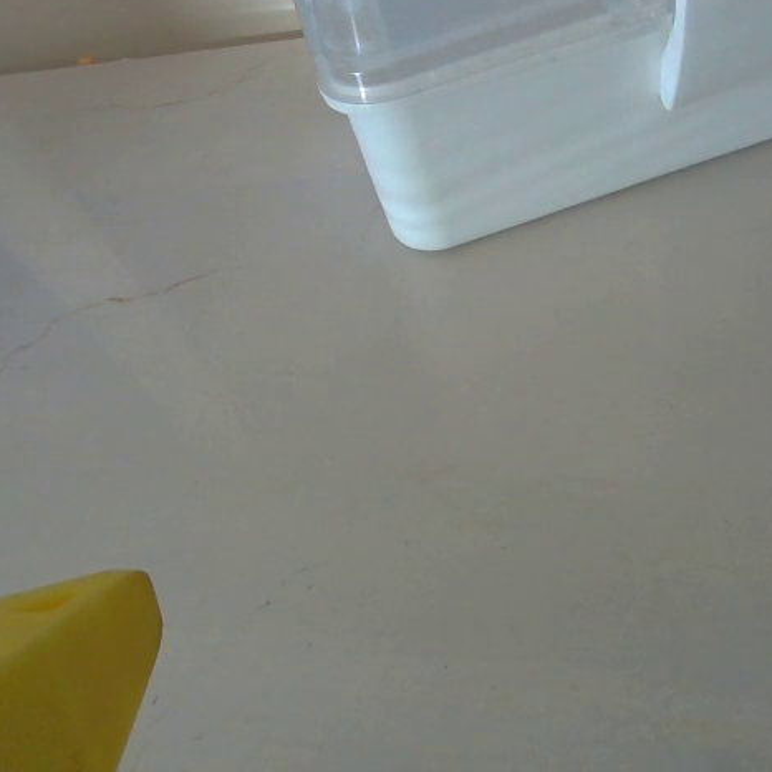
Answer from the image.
Query: From the viewpoint of someone standing in front of the camera but facing toward the lens, on which side, left or right, does the translucent lid sit relative to the white handle?
Result: right
Query: Rotating the image by a half turn, which half holds the white handle, right or left?
Result: left
